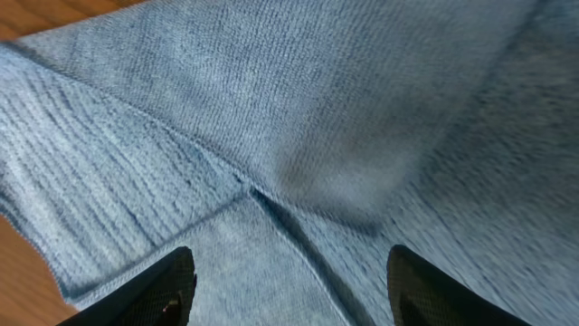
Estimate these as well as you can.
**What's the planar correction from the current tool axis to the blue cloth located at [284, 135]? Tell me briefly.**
You'd move 1 mm to the left and 27 mm up.

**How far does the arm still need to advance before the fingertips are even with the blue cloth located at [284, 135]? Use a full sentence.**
The along-axis distance from the fingertips to the blue cloth located at [284, 135] works out to 54 mm.

